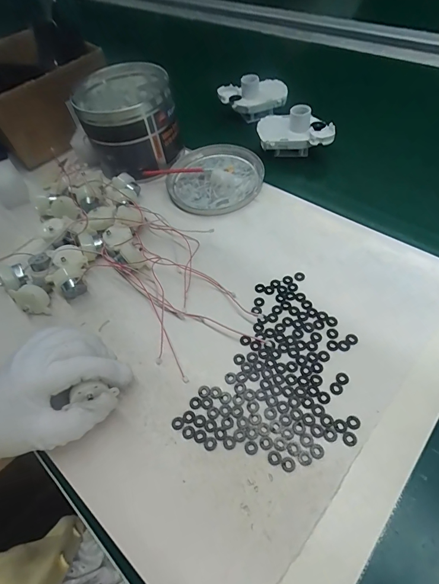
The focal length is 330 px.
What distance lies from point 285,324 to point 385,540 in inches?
6.97

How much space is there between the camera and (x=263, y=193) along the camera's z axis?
436 mm

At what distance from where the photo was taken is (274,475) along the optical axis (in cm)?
25.6

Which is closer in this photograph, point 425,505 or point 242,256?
point 425,505

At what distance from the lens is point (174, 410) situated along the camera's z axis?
0.954 feet

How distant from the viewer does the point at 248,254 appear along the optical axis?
0.382 m

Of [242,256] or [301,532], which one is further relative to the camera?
[242,256]

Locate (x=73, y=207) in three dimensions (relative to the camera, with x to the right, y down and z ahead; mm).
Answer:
(-185, -107, 424)

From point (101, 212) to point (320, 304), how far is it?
28.1 cm

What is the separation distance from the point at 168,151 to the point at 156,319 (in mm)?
255

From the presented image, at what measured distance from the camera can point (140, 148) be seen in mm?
444

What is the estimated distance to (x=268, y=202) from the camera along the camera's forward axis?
1.401ft

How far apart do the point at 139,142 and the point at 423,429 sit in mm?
435

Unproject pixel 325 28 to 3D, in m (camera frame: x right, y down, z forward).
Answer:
(0.221, -0.552, 0.697)

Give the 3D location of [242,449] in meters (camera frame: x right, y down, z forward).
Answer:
(0.018, 0.127, 0.270)

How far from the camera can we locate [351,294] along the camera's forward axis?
337 millimetres

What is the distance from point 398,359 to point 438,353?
0.112 feet

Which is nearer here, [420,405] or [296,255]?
[420,405]

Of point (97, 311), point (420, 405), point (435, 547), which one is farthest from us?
point (97, 311)

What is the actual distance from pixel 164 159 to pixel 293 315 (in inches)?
11.65

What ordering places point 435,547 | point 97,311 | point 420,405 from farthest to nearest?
point 97,311, point 420,405, point 435,547

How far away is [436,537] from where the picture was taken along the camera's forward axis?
8.94 inches

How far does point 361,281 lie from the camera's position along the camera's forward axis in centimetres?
34.5
